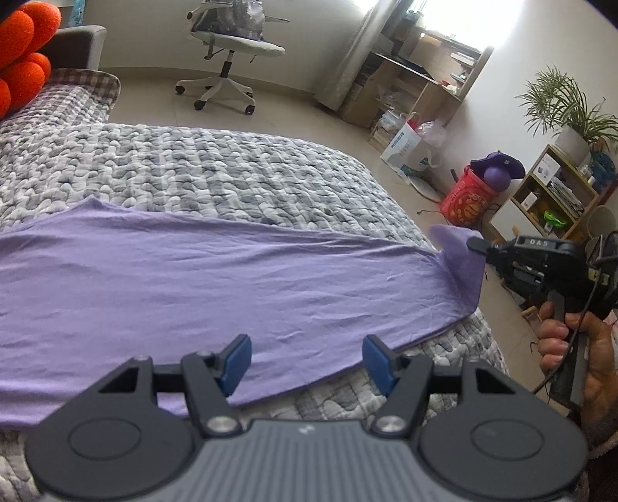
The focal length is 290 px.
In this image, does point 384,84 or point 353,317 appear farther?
point 384,84

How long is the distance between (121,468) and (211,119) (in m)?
1.660

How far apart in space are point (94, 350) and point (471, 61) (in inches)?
96.90

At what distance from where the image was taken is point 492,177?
1.377m

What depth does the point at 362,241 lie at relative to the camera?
0.319 metres

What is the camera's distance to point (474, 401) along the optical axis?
0.061m

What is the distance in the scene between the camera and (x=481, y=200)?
1484 mm

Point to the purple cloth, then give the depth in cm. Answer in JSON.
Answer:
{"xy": [216, 286], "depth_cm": 21.3}

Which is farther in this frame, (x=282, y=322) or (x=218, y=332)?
(x=282, y=322)

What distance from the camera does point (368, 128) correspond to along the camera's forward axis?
235.3 centimetres

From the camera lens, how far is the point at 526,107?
3.822 feet

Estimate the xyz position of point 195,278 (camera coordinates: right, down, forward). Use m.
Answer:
(-0.085, 0.004, 0.210)

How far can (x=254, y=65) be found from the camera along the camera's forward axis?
73.75 inches

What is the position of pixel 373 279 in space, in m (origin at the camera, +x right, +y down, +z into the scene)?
(0.068, 0.007, 0.287)

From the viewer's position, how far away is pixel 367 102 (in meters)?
2.166

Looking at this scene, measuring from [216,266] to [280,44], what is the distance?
2419 mm

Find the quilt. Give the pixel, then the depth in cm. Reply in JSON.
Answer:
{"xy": [216, 170], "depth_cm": 32.4}

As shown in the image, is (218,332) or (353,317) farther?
(353,317)

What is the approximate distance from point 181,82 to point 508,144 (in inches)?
83.64
